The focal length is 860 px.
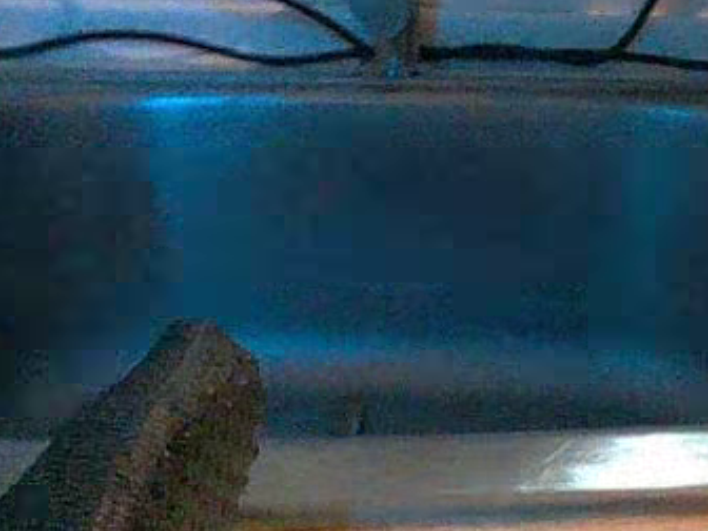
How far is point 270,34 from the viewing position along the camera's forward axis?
1.745 feet

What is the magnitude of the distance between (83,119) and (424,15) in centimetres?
21.0

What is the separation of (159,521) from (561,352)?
0.43 m

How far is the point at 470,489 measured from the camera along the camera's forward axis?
0.12 meters

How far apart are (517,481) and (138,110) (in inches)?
14.72

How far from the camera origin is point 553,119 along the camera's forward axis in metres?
0.44

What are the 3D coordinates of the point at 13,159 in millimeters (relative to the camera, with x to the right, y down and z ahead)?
(-169, -53, 445)

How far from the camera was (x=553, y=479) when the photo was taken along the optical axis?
0.396 feet

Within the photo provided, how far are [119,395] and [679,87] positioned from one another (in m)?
0.44

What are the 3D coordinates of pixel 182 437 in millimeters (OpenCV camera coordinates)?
(-16, 16, 79)

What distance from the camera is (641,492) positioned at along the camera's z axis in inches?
4.64

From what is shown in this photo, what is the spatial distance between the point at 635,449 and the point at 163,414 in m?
0.08

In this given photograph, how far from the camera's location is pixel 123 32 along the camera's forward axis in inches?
21.09

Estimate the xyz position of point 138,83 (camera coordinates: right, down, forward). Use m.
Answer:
(-0.115, -0.097, 0.470)

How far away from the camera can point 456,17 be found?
523mm

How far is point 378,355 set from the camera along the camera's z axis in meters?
0.49

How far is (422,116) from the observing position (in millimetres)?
449
